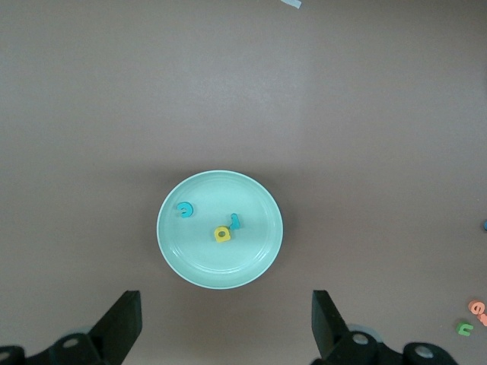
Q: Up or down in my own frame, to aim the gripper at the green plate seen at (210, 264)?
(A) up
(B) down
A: B
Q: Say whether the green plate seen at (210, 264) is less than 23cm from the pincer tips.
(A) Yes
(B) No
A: B
